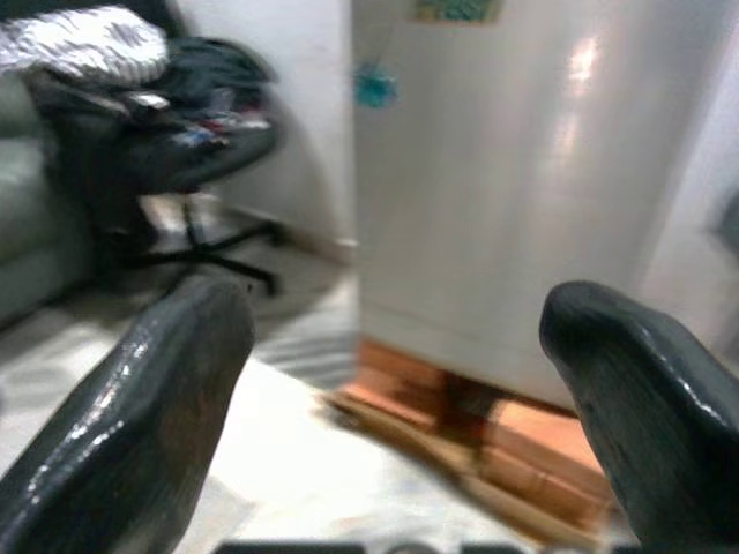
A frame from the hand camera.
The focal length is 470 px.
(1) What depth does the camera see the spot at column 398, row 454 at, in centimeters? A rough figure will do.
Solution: 99 cm
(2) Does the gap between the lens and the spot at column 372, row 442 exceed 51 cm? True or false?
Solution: true
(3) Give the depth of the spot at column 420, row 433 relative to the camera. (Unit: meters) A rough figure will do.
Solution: 0.96 m
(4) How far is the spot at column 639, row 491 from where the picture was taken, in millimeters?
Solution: 71 mm
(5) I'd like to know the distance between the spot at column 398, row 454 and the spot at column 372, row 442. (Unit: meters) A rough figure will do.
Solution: 0.06 m
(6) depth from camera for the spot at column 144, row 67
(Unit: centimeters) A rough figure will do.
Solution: 111 cm
